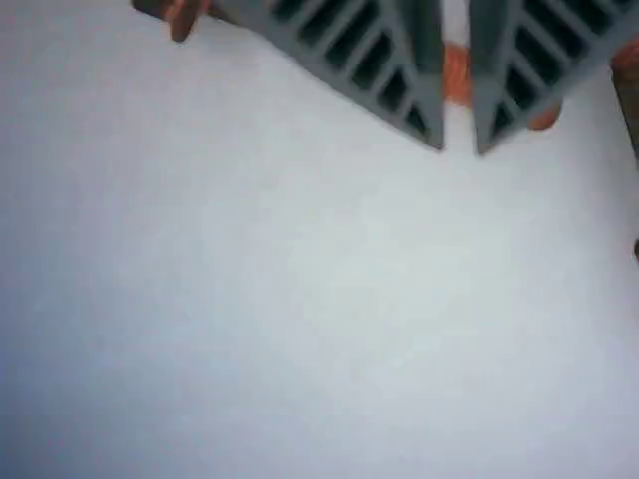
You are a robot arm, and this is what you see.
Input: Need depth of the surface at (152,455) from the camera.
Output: 17.6 centimeters
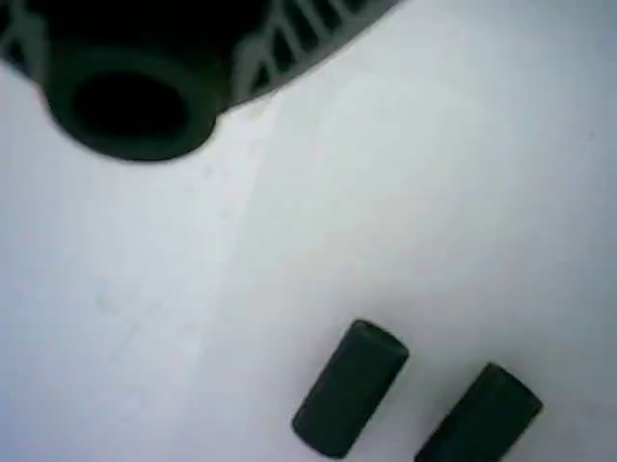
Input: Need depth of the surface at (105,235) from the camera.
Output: 26.3 centimeters
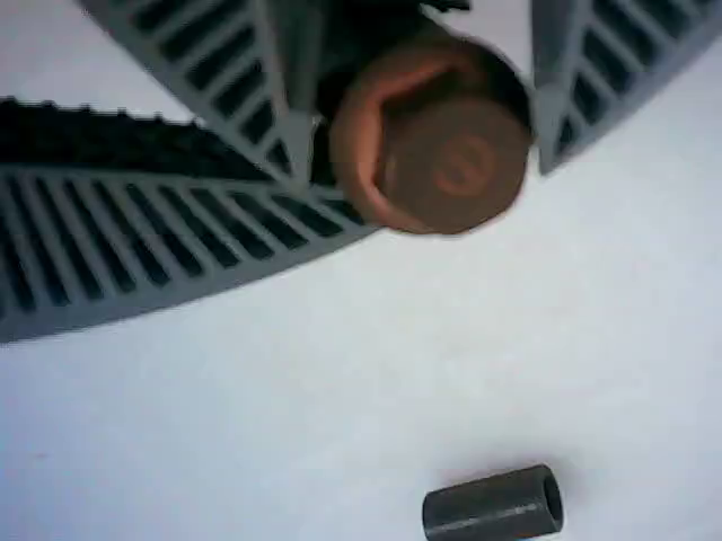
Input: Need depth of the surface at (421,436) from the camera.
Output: 22.0 centimeters
